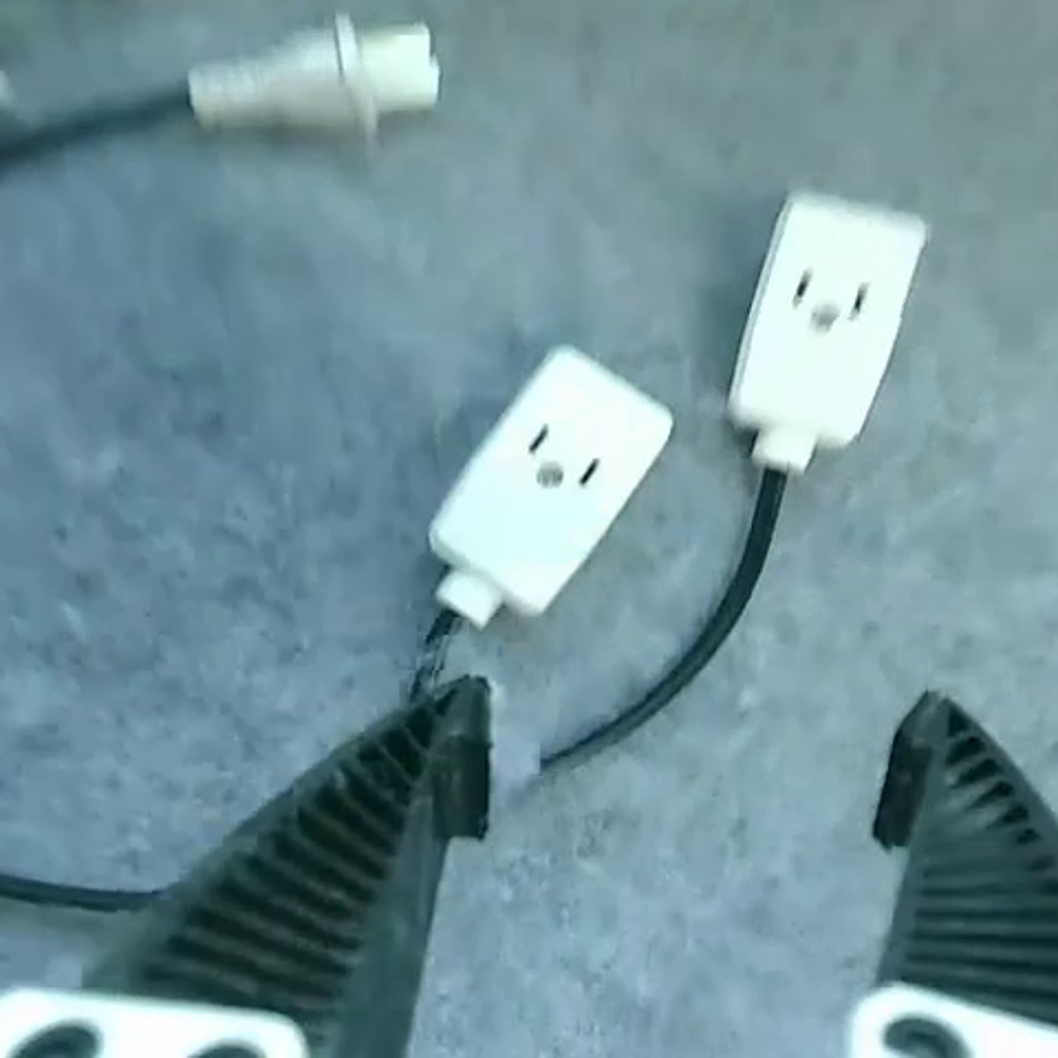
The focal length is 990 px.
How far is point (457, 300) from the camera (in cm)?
23.7
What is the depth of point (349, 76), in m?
0.235
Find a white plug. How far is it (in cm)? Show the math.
Position in the image: (576, 441)
Opposite edges: (457, 611), (620, 378)
Size in pixels = sqrt((620 - 457)^2 + (611 - 378)^2) = 284 px
Actual size ≈ 6.2 cm
Depth = focal length * actual size / size in pixels = 990 * 6.2 / 284 = 21.6 cm
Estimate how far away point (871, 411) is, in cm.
24.0
